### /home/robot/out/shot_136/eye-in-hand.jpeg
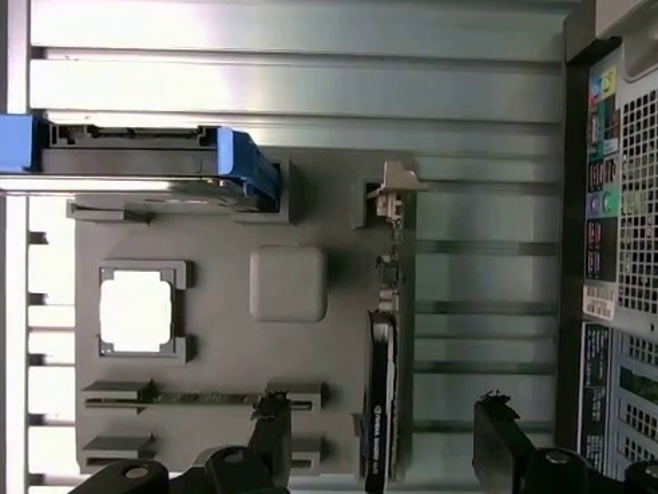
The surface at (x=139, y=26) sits 34.8cm from the camera.
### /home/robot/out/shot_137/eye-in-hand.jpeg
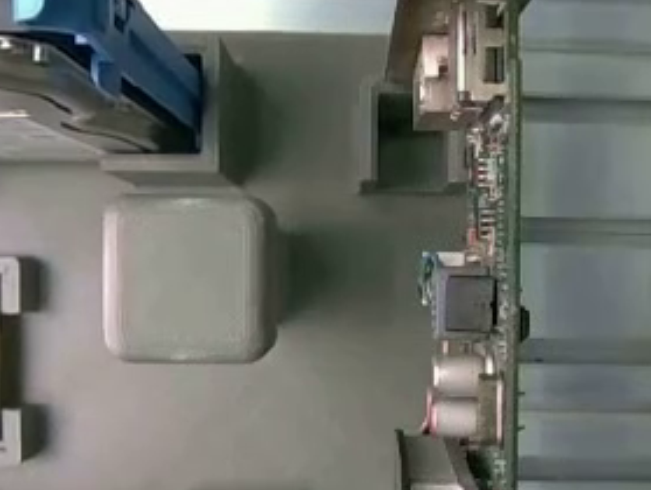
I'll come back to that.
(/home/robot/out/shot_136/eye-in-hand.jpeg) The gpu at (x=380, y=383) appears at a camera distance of 26.3cm.
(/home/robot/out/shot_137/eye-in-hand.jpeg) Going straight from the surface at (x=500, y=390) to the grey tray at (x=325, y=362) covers 16.0cm.
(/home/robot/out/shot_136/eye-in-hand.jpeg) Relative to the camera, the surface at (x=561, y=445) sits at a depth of 32.5cm.
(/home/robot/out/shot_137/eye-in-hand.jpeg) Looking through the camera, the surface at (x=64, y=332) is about 30.0cm away.
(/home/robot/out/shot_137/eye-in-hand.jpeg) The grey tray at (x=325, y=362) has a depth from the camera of 29.7cm.
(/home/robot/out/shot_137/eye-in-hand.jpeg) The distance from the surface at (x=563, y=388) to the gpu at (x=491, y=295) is 16.8cm.
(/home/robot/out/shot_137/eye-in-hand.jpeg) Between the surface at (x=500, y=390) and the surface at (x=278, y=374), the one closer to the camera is the surface at (x=500, y=390).
